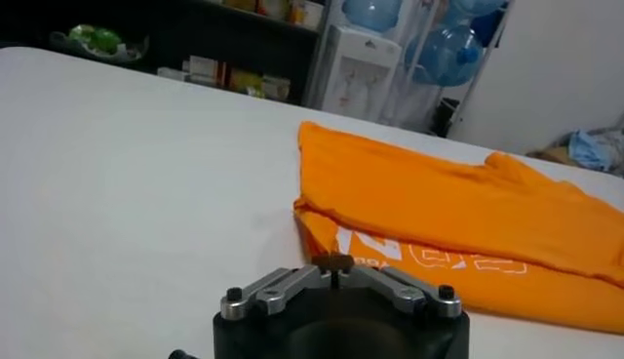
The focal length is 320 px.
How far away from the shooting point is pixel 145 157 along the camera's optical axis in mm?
319

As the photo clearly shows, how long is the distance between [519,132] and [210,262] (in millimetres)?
2448

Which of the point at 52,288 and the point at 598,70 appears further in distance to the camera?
the point at 598,70

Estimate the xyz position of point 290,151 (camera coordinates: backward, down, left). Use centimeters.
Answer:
(-40.9, -3.8, 3.1)

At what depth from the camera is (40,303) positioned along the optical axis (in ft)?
0.576

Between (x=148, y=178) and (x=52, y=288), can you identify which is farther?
(x=148, y=178)

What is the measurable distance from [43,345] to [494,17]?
1.824 meters

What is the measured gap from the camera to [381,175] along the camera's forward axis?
404 mm

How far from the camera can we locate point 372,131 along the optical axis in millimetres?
556

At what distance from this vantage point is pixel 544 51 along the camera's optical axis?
188.8 centimetres

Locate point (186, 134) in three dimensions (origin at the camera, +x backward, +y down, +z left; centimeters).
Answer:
(-37.9, -5.6, 15.1)

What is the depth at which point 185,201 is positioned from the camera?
0.278 metres

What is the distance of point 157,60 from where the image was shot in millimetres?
1699

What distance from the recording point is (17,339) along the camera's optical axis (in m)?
0.159

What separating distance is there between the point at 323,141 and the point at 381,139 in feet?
0.430

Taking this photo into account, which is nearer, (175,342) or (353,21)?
(175,342)

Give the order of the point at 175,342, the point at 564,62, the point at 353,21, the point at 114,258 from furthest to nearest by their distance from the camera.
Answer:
the point at 564,62, the point at 353,21, the point at 114,258, the point at 175,342

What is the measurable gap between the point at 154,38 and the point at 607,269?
75.79 inches

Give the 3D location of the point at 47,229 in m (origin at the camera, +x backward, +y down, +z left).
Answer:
(-0.217, 0.033, 0.183)

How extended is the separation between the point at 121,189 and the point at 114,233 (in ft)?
0.179

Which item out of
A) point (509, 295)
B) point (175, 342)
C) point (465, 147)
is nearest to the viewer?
point (175, 342)

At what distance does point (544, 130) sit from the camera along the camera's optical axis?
7.078 feet

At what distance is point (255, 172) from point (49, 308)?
20.8 cm
